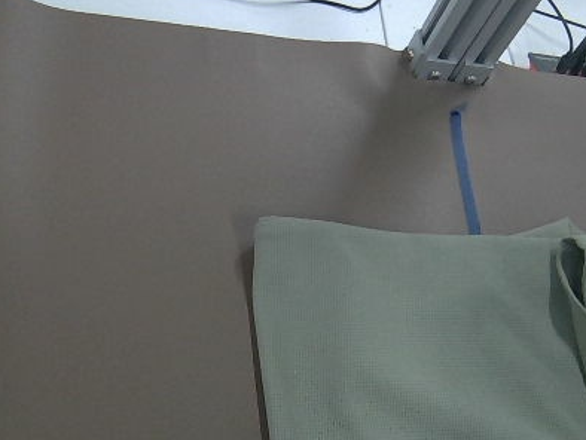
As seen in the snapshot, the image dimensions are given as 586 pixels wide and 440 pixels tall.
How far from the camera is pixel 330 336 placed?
17.38 inches

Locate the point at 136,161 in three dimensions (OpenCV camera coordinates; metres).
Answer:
(-0.106, -0.039, 0.472)

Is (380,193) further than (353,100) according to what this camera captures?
No

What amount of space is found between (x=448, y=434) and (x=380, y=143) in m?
0.223

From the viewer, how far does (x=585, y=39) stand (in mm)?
710

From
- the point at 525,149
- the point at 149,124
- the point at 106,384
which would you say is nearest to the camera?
the point at 106,384

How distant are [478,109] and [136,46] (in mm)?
276

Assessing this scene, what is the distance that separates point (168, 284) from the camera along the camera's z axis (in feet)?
1.418

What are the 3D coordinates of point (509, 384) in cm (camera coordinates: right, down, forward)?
(14.5, 11.0, 45.6)

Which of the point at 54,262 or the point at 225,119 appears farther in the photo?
the point at 225,119

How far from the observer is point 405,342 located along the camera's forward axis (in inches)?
17.83

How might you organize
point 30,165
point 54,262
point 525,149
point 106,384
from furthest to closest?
point 525,149 > point 30,165 > point 54,262 > point 106,384

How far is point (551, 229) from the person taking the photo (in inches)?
20.93

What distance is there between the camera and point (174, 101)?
1.658 ft

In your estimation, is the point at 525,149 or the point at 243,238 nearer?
the point at 243,238

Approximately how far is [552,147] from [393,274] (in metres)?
0.202

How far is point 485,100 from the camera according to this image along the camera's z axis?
0.585 meters

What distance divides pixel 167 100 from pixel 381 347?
0.231m

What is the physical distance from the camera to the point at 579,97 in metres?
0.618

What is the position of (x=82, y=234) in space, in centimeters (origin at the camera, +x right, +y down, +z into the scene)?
(-13.2, 0.9, 43.6)

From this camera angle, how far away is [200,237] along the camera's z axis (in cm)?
45.5

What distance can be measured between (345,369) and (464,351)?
0.087 meters

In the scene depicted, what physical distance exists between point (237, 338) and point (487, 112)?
29.6cm
